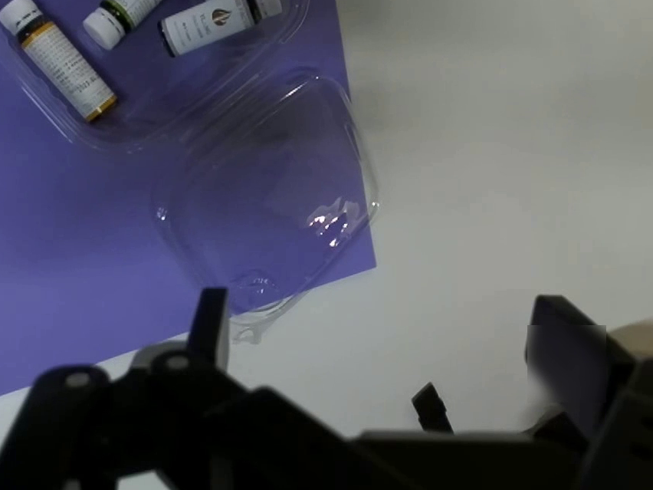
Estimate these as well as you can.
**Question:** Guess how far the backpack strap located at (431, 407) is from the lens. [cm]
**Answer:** About 53.9 centimetres.

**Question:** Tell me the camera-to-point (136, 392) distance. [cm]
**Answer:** Roughly 11.0 centimetres from the viewpoint.

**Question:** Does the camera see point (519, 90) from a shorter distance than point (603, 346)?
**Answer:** no

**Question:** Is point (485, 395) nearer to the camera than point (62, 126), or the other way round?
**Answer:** Point (62, 126) is nearer.

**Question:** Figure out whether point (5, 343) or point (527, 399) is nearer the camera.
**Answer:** point (5, 343)

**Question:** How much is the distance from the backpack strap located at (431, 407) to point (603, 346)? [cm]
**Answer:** ~42.8 centimetres

